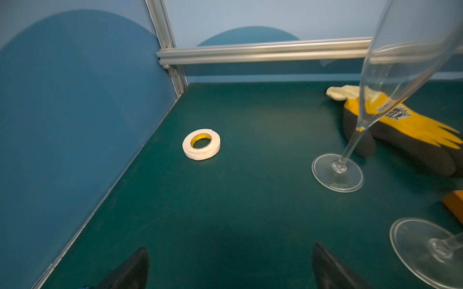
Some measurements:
the glove near [401, 130] side relative to gripper (left/right) ... right
TCP to the glove near [401, 130] along tool axis ... 7.1 inches
the glove near [401, 130] offset above or below gripper aim (wrist camera) ... up 0.6 inches
